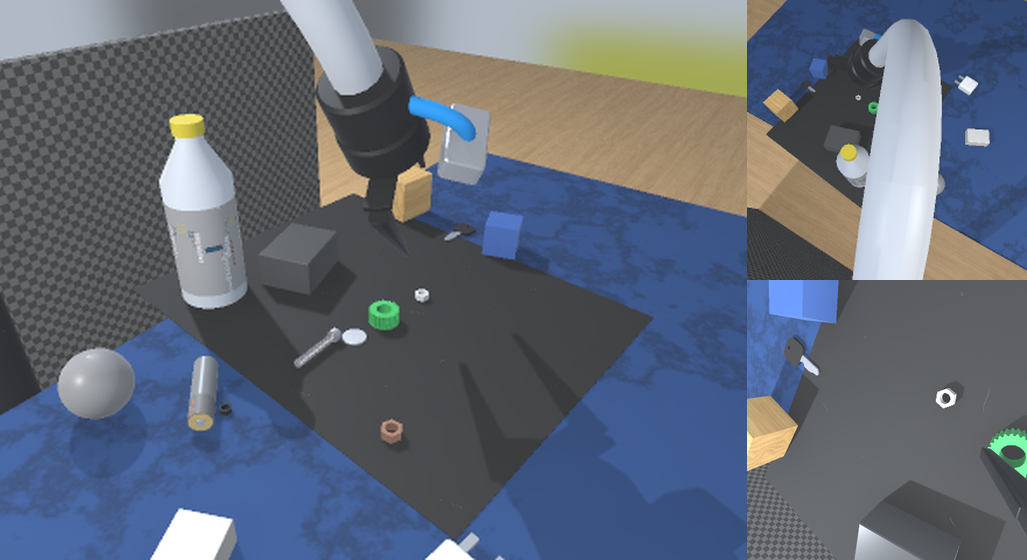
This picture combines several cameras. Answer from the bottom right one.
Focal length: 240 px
Need the closer of the key at (797, 355) and the gear at (1022, 442) to the camera.
1) the gear
2) the key
Answer:
1)
Need the closer of point (908, 355) and point (802, 500) to the camera.
1) point (908, 355)
2) point (802, 500)
Answer:
1)
Need the closer of the block at (901, 537) and point (760, 373) to the camera.
1) point (760, 373)
2) the block at (901, 537)
Answer:
2)
